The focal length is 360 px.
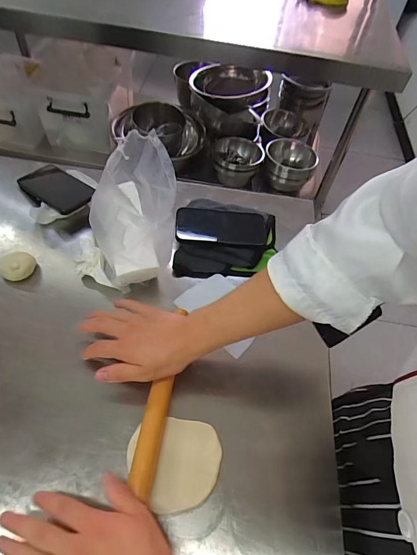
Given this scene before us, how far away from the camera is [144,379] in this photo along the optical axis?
42.1cm

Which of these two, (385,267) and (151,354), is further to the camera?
(151,354)

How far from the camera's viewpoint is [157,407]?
1.409 feet

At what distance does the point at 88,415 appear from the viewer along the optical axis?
44.6cm

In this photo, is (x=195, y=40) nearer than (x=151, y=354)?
No

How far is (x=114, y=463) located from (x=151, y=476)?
57mm

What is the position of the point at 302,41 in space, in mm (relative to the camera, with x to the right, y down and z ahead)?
(402, -1014, 1529)

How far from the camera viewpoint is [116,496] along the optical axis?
35.2cm

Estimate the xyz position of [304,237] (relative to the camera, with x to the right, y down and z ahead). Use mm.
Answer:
(95, -39, 349)

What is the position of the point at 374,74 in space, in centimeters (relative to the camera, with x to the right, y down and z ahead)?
(49.0, -59.9, 104.9)

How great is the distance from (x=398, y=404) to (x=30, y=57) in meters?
1.95

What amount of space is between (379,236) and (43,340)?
43.0 centimetres

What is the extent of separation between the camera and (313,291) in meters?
0.34

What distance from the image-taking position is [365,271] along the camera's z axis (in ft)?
1.03

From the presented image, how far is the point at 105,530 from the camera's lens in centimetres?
32.5

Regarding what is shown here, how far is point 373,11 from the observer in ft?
6.83

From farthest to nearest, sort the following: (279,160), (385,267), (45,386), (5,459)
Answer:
(279,160), (45,386), (5,459), (385,267)

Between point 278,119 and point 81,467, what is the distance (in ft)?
5.38

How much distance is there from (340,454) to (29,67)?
190.9cm

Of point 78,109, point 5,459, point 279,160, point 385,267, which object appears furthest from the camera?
point 279,160

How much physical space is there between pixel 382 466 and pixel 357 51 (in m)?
2.56

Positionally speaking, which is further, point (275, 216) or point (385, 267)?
point (275, 216)

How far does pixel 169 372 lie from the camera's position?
42.1cm
